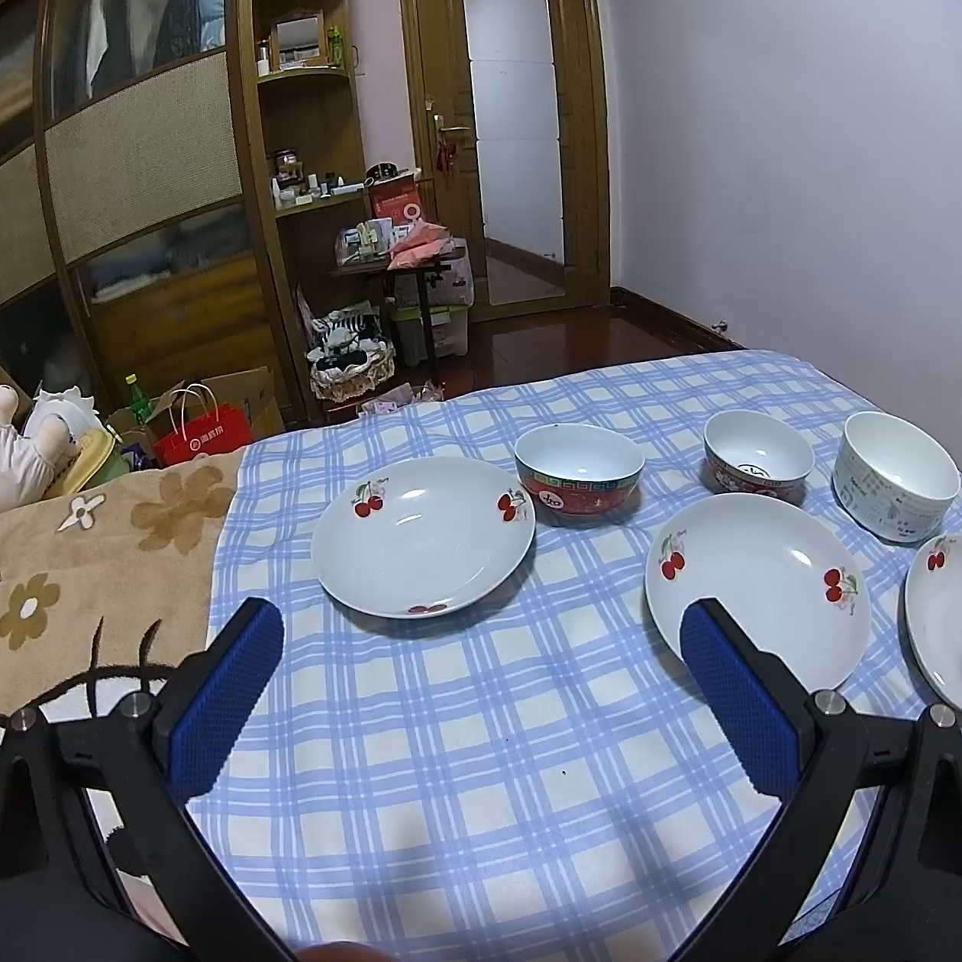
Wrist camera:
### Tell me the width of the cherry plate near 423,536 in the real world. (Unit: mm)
187 mm

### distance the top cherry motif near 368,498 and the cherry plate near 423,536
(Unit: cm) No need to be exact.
7 cm

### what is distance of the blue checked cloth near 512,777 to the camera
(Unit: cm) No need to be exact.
23 cm

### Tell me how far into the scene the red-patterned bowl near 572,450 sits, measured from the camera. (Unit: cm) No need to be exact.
44 cm

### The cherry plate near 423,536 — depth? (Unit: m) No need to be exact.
0.40 m

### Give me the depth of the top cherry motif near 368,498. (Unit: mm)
435 mm

